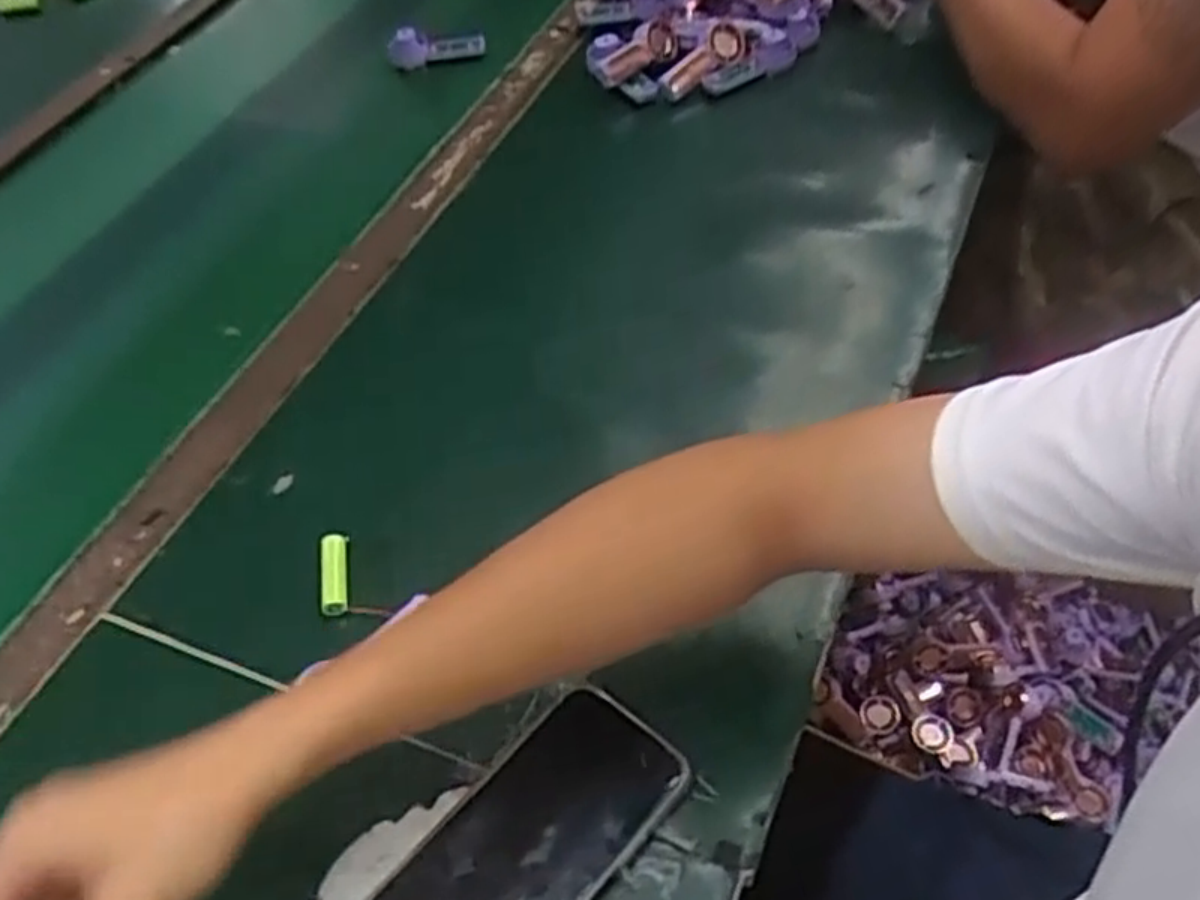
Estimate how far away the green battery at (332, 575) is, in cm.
61.0
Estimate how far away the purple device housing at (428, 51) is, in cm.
101.0
